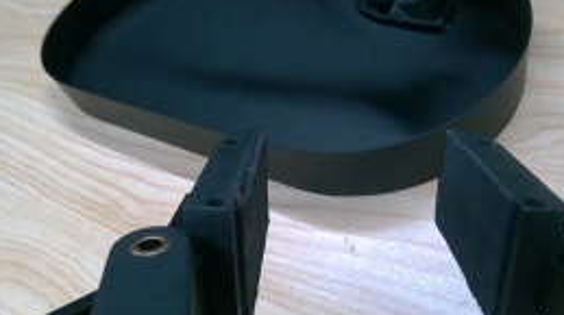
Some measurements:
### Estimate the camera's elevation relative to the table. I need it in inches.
6.4

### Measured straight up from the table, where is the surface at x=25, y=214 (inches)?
0.0

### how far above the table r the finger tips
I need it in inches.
2.9

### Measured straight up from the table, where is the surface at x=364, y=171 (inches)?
0.7

